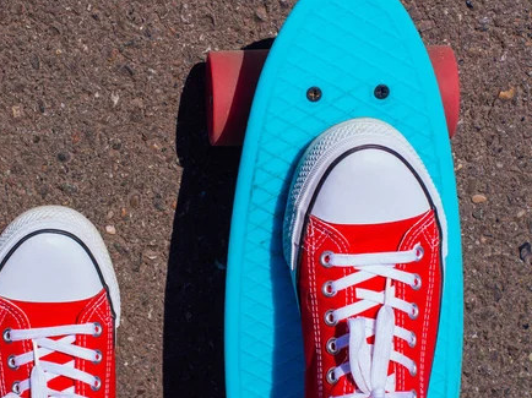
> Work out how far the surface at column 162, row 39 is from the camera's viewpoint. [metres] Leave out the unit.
0.62
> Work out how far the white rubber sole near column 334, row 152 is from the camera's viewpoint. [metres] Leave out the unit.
0.57
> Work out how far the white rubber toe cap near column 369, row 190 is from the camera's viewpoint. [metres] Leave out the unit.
0.57
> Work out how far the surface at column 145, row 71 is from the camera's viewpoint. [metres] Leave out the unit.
0.62
